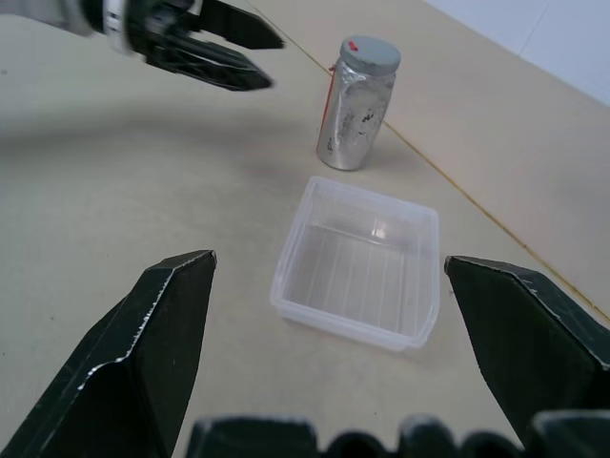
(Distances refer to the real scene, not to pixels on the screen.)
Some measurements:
What distance separates the point at column 254, row 38 from the point at column 82, row 303?
Answer:
25.1 centimetres
Give me the difference in range between the point at column 254, row 38 and the point at column 266, row 319, the first being farther.
Answer:
8.2 centimetres
I need to know which is nearer the camera, the point at column 82, row 303 or the point at column 400, row 239.
Answer:
The point at column 82, row 303
